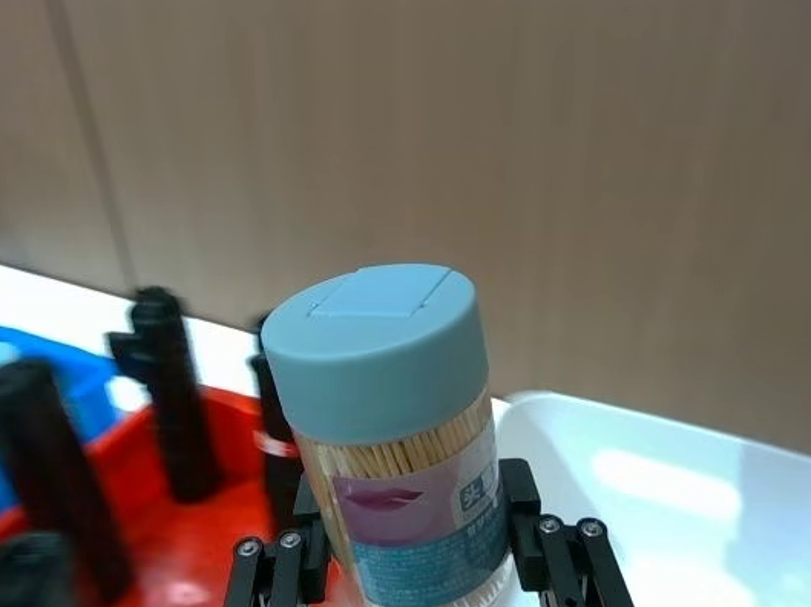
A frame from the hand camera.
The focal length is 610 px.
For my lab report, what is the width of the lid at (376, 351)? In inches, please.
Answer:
Around 1.7 in, I'd say.
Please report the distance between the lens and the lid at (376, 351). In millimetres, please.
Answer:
That's 109 mm.
